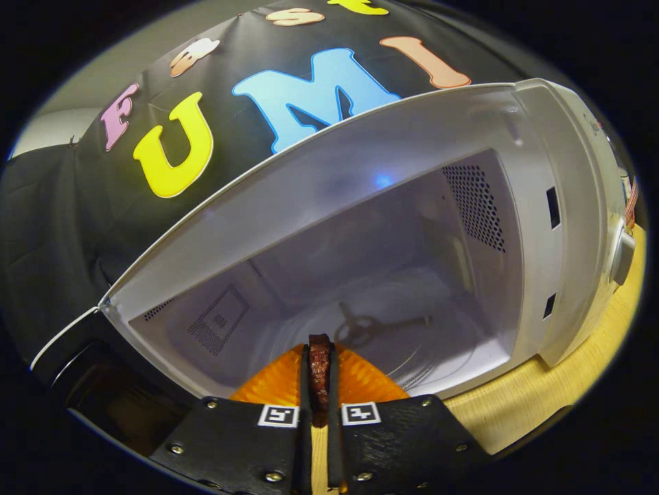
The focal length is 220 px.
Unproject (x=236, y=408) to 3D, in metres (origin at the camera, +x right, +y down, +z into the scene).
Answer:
(-0.033, 0.066, 0.055)

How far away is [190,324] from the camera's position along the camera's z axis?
0.584ft

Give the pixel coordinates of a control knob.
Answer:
(622, 256)

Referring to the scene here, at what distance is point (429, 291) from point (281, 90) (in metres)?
0.562

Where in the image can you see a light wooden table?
(533,399)

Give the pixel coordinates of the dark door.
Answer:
(93,378)

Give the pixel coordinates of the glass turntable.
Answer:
[423, 323]

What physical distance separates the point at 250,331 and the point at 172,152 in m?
0.569

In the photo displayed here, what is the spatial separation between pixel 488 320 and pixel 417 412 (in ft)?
0.478

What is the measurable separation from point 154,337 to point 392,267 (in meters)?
0.304

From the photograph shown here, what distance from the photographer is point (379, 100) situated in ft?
1.318

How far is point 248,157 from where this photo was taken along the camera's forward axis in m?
0.459

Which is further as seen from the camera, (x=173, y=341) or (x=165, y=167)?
(x=165, y=167)

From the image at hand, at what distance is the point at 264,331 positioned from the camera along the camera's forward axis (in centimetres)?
27.9

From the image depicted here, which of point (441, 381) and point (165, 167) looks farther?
point (165, 167)

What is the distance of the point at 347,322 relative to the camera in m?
0.258

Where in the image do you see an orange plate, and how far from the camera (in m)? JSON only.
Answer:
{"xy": [279, 385], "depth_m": 0.084}

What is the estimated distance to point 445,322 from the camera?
0.609 ft

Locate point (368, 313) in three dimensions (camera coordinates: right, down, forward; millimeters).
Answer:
(47, 91, 256)

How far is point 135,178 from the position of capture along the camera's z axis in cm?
46.2

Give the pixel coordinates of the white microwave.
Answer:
(567, 227)

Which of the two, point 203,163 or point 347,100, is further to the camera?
point 203,163

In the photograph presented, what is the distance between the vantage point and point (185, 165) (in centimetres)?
46.3
